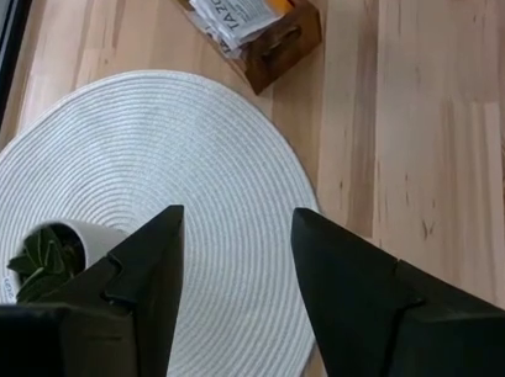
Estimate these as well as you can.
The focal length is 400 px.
Question: Would the green plant have to move leftward in the picture to reach its centre?
Answer: no

Question: If the picture stays fixed, which way must the frame move to put the green plant in the centre, left or right?
Answer: left

